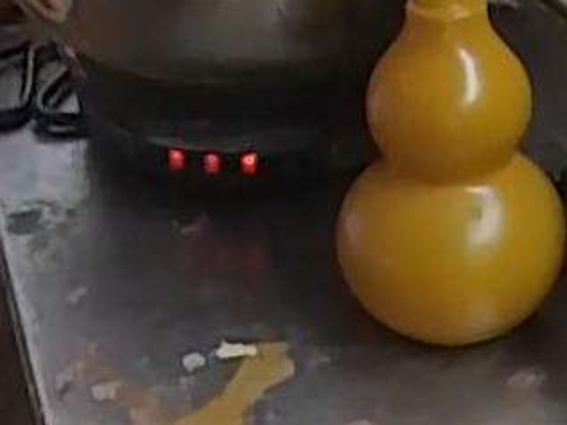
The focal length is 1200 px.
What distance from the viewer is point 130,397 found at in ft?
1.719

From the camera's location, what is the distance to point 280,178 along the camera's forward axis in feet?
2.012

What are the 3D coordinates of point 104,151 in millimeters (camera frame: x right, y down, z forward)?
(-99, -35, 690)

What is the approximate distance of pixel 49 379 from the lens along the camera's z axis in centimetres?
53.3

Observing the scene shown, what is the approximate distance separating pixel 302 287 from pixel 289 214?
62 mm

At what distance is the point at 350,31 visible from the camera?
0.577 metres

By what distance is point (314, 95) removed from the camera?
0.601 meters

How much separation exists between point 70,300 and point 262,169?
113 mm

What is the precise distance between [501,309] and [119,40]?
22.9 cm

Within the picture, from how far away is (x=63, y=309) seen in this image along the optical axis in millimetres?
582

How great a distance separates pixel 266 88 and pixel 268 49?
3.4 cm

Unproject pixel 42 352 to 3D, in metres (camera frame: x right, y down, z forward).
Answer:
(-0.104, 0.061, 0.537)

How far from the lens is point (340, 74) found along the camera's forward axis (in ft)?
1.956

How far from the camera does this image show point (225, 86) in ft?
1.979

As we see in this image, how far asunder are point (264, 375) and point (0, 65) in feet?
1.101

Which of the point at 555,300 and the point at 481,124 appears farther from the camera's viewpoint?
the point at 555,300

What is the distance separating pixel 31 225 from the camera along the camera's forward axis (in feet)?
2.104

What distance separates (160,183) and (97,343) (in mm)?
122

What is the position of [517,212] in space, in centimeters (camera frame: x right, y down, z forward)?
(10.1, 0.0, 51.0)
